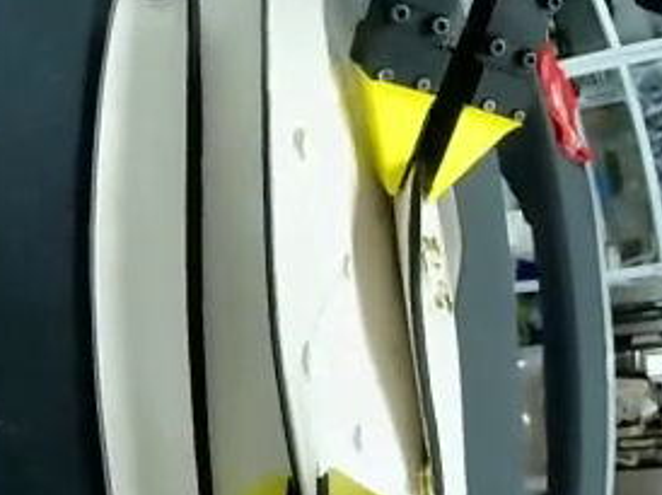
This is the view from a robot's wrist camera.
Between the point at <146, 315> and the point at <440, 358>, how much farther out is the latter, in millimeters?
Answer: approximately 40 millimetres
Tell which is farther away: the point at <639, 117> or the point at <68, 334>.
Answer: the point at <639, 117>
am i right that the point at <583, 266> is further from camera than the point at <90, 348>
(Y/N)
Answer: Y
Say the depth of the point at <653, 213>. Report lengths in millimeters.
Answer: approximately 2240 millimetres
